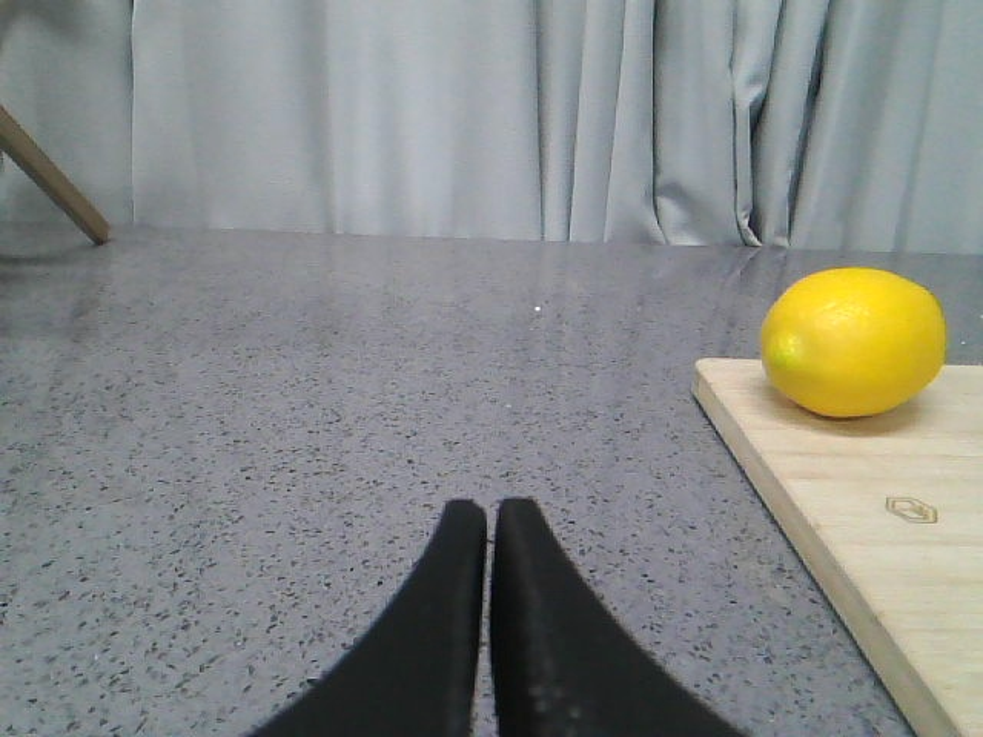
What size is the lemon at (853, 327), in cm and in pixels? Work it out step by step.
Physical size ≈ 6.5 cm
Opposite edges: (853, 267), (853, 415)
Apparent size = 415 - 267 = 148 px
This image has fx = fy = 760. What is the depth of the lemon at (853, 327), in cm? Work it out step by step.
Depth = focal length × physical size / apparent size = 760 × 6.5 / 148 = 33.4 cm
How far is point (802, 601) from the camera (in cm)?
25.2
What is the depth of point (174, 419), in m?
0.354
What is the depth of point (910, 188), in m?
0.726
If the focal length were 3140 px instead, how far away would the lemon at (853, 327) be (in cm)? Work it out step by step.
Depth = focal length × physical size / apparent size = 3140 × 6.5 / 148 = 137.9 cm
